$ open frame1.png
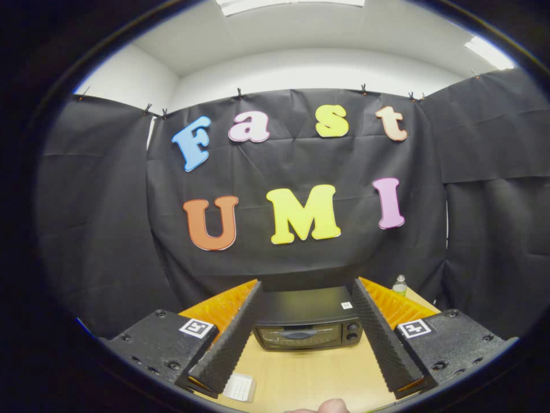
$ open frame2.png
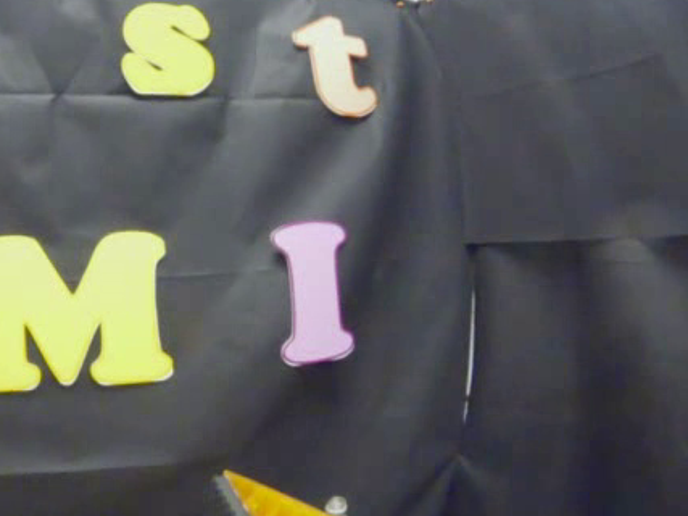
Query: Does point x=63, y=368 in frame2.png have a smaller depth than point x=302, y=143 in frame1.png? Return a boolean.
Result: true
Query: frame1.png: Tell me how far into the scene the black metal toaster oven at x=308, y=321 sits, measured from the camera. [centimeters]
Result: 40.5 cm
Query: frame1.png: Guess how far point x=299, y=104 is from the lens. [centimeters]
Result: 97.9 cm
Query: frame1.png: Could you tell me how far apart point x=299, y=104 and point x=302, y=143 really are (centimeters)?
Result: 33.0 cm
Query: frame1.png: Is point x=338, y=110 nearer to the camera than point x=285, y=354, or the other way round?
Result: point x=285, y=354
